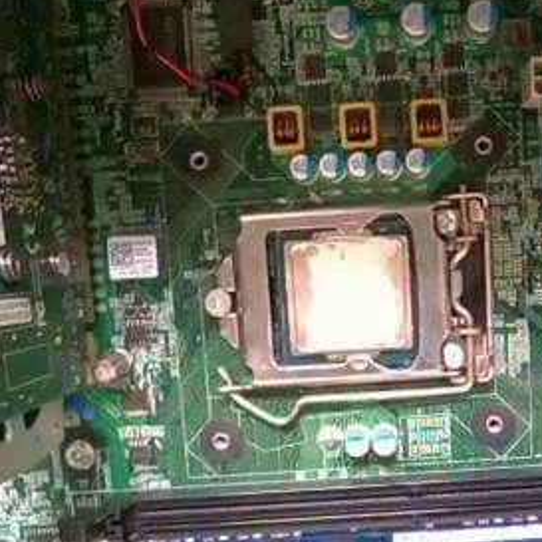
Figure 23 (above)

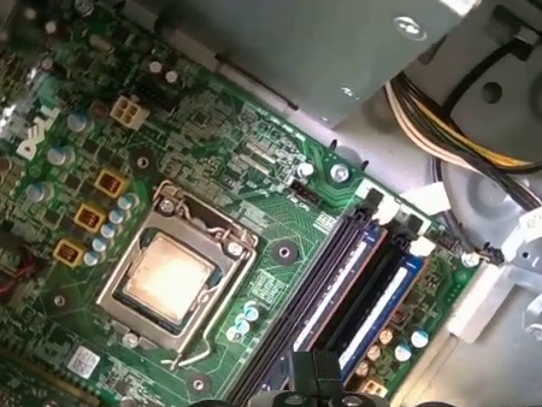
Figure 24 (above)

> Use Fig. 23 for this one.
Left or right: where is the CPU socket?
right
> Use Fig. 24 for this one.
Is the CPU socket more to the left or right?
left
